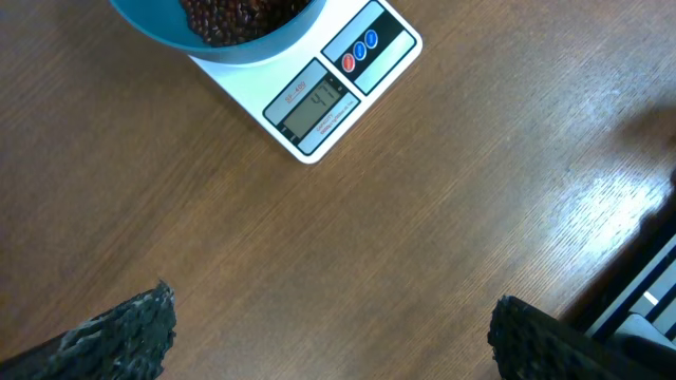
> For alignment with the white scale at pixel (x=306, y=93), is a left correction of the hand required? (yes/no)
yes
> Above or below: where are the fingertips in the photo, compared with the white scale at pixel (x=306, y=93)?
below
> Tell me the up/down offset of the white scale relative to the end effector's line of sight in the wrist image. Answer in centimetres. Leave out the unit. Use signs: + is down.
-1.7
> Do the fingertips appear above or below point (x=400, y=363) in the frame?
above
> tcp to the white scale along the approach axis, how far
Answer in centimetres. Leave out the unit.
23.1
